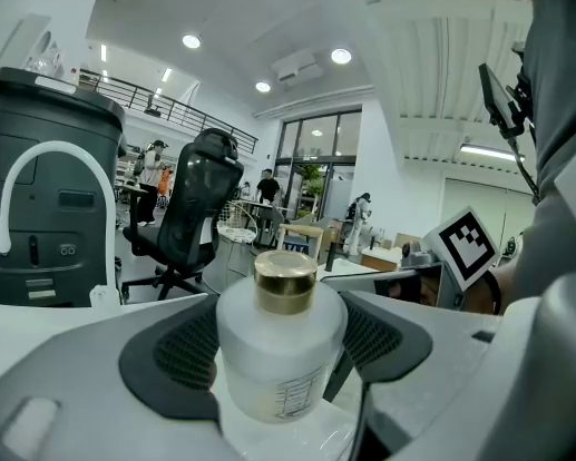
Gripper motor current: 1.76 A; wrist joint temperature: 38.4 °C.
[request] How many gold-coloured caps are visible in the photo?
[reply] There is one gold-coloured cap visible.
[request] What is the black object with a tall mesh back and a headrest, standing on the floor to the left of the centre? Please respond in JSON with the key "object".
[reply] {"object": "office chair"}
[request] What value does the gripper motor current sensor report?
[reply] The gripper motor current sensor reports 1.76 A.
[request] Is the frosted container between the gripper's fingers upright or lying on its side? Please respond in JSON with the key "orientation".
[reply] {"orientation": "upright"}
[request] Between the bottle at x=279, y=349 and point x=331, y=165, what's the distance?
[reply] Approximately 18.9 ft
